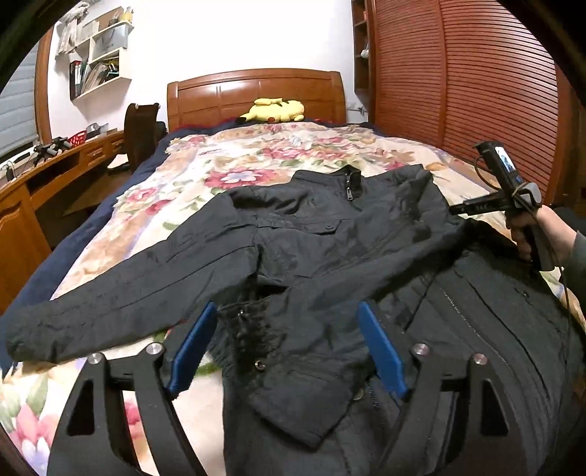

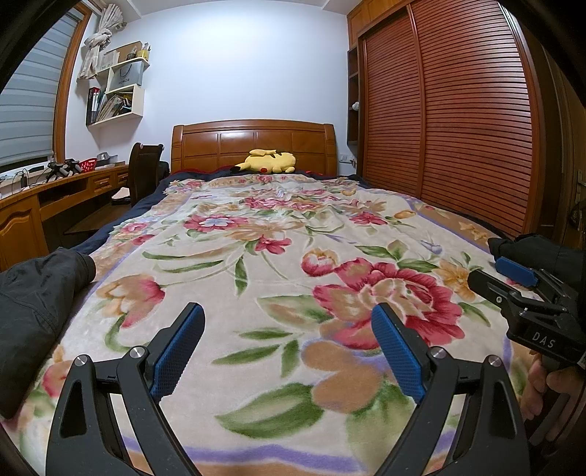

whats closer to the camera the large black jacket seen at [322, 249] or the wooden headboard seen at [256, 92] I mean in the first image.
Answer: The large black jacket
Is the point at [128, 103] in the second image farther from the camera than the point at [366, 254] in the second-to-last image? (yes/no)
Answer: Yes
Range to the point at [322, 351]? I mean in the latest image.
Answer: Approximately 9.9 inches
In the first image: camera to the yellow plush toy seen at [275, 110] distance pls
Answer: Approximately 53.1 inches
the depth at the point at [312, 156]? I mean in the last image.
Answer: Approximately 72.7 inches
